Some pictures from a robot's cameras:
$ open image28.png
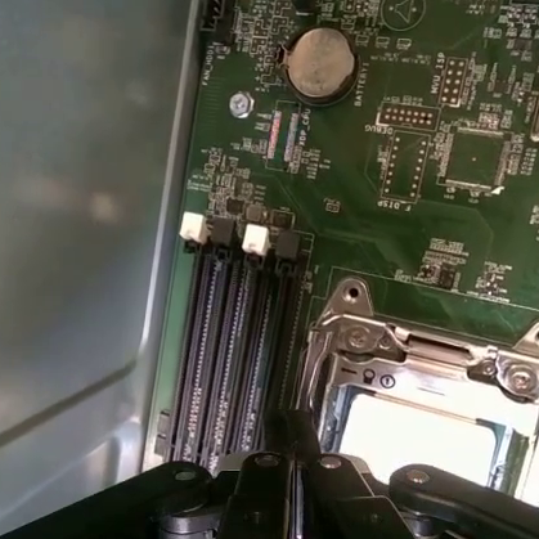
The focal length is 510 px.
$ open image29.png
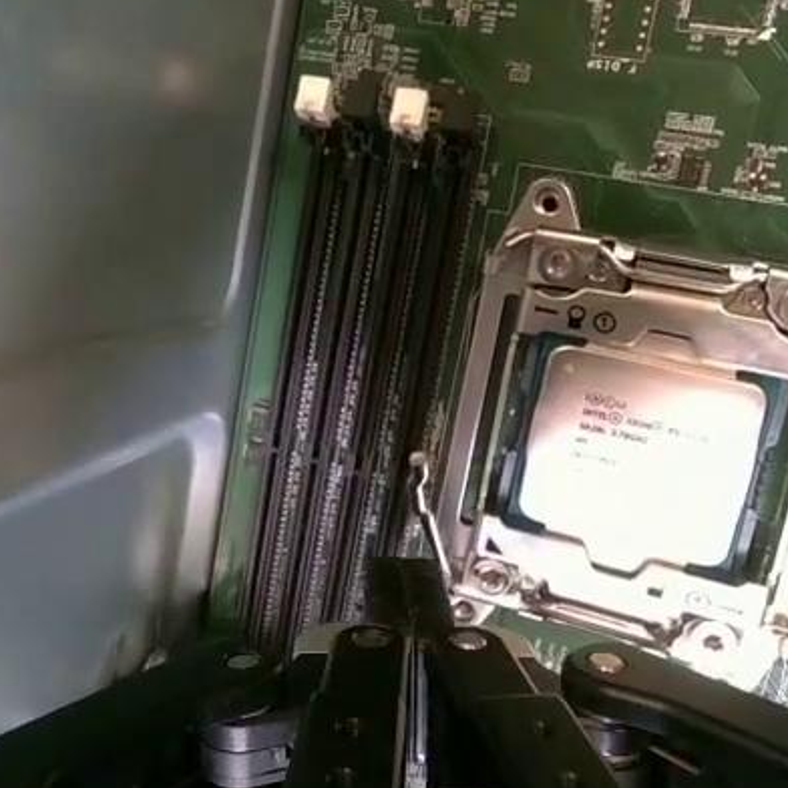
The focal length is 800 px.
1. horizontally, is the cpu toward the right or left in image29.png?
right
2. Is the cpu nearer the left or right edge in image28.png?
right
